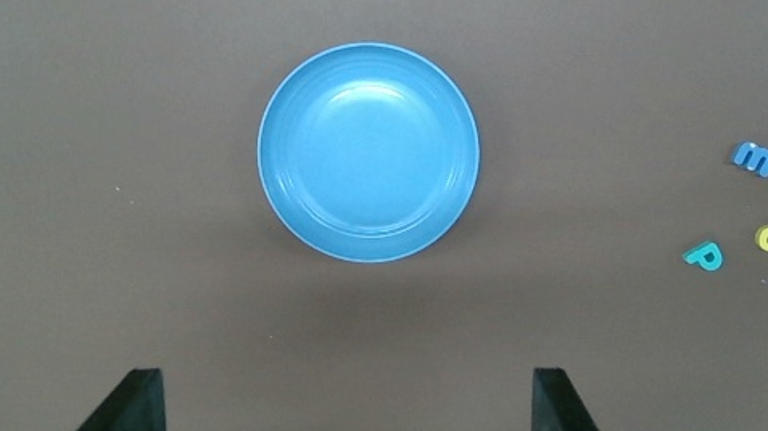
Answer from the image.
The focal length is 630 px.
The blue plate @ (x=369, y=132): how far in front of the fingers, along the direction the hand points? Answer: 16.4 inches.
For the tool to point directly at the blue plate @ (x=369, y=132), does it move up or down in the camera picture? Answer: Up.
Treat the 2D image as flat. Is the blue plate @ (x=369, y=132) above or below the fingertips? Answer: Above.
